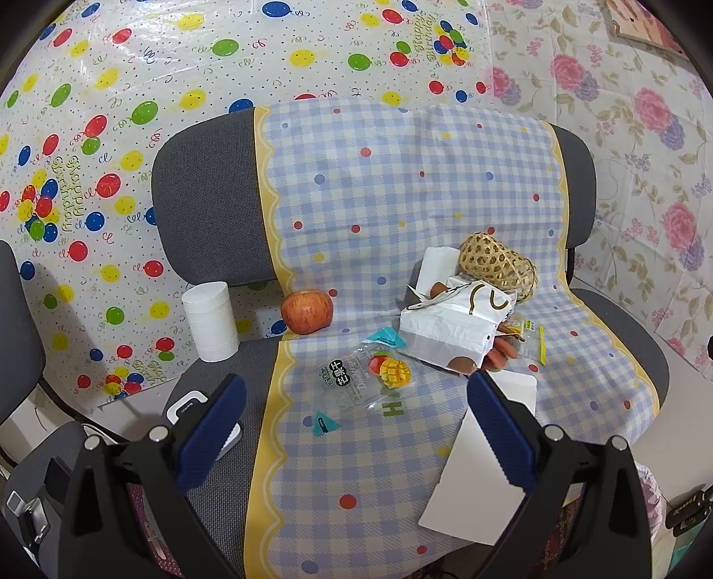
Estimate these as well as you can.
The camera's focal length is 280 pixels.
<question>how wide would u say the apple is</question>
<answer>3 inches or so.</answer>
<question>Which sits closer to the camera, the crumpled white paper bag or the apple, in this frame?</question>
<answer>The crumpled white paper bag is nearer the lens.</answer>
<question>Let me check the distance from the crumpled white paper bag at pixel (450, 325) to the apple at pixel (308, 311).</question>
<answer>I'd say 8 inches.</answer>
